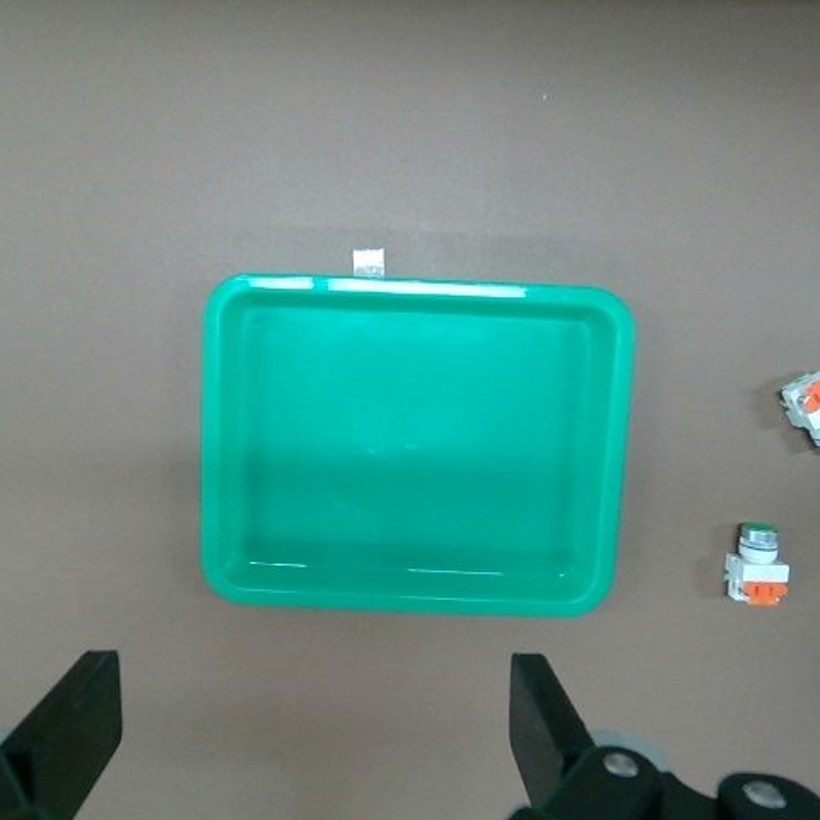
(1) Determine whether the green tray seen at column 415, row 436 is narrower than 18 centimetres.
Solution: No.
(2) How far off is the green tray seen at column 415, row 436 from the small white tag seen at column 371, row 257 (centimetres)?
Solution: 14.9 centimetres.
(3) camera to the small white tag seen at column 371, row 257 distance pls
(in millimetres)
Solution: 528 millimetres.
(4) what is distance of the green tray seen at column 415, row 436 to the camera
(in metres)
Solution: 0.545 metres.
